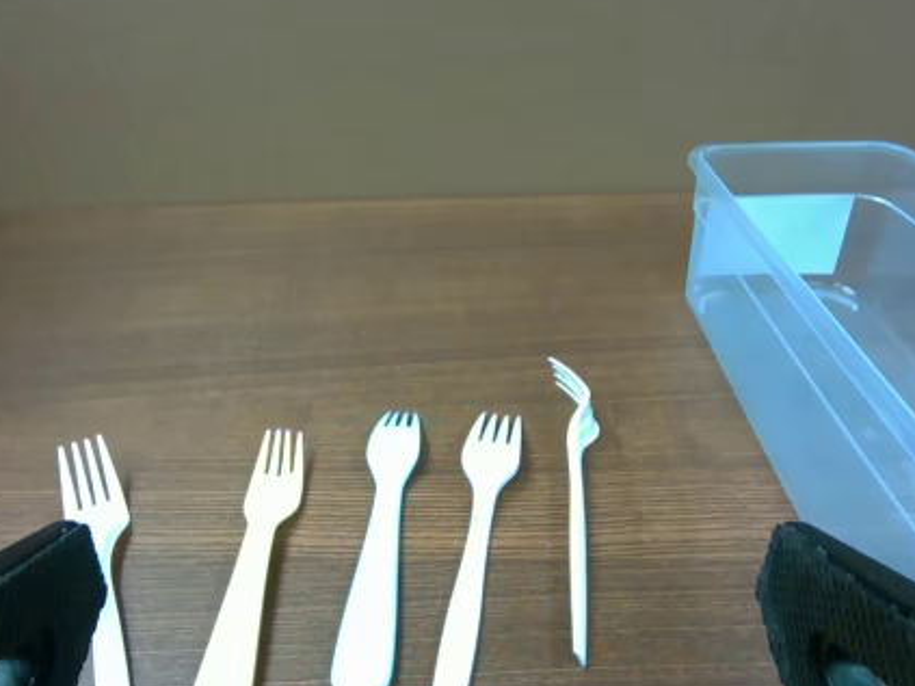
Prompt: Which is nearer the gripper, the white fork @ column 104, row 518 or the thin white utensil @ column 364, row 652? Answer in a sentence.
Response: Relative to the fingertips, the closer of the thin white utensil @ column 364, row 652 and the white fork @ column 104, row 518 is the thin white utensil.

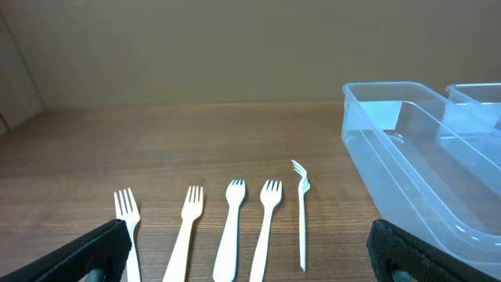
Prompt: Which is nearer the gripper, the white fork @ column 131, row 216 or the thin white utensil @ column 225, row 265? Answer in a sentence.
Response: Relative to the fingertips, the closer of the thin white utensil @ column 225, row 265 and the white fork @ column 131, row 216 is the thin white utensil.

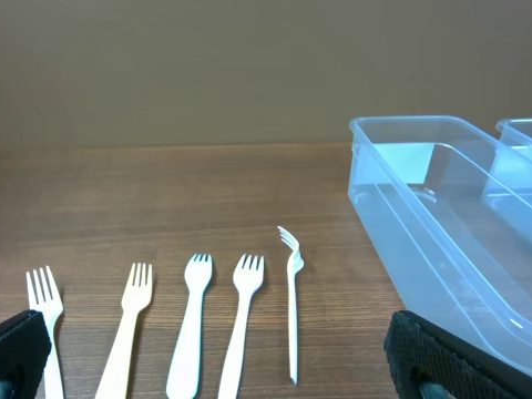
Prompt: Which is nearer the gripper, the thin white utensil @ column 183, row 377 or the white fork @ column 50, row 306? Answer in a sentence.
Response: Relative to the fingertips, the closer of the white fork @ column 50, row 306 and the thin white utensil @ column 183, row 377 is the thin white utensil.

